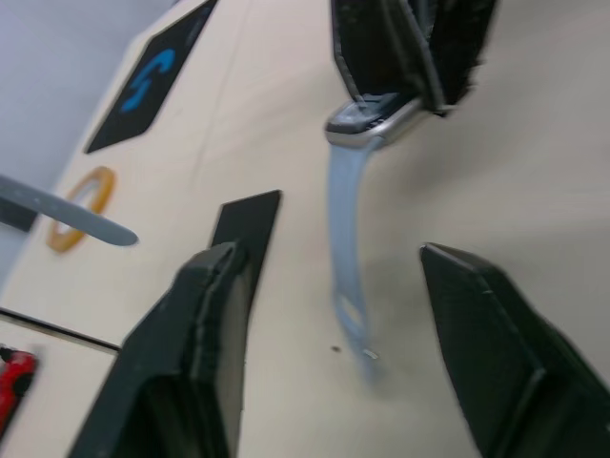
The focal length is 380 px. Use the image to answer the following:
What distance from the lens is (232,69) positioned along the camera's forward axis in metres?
0.38

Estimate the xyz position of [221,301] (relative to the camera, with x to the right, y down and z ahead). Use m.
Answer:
(-0.014, 0.013, 0.066)

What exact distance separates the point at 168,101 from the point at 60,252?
0.748 feet

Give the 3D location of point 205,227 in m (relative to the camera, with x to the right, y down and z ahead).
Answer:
(-0.070, -0.001, 0.269)

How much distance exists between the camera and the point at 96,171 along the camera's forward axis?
48.5cm

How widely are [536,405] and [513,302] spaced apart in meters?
0.02

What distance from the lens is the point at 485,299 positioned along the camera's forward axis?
66 millimetres

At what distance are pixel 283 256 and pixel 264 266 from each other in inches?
0.56

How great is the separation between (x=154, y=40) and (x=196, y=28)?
169 millimetres

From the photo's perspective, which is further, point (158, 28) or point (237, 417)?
point (158, 28)

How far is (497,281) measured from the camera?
7.0 cm

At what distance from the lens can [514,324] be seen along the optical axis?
61 millimetres

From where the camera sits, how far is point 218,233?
9.96 inches

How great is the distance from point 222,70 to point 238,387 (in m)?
0.39

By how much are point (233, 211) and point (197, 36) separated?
359mm

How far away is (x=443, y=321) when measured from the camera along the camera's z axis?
0.09 metres

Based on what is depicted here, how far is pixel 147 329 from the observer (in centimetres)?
6.1

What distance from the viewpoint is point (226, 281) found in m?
0.07

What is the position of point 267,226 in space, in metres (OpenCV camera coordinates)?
(-0.021, -0.001, 0.221)
